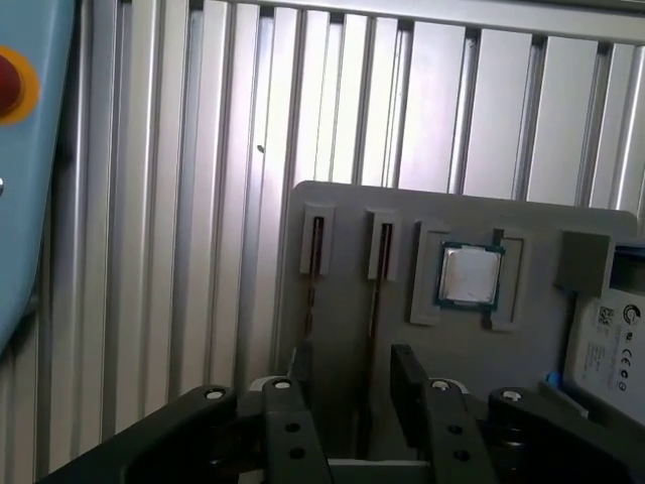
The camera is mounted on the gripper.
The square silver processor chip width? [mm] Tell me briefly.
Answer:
Something like 33mm.
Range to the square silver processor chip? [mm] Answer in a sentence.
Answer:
It's roughly 222mm from the lens.
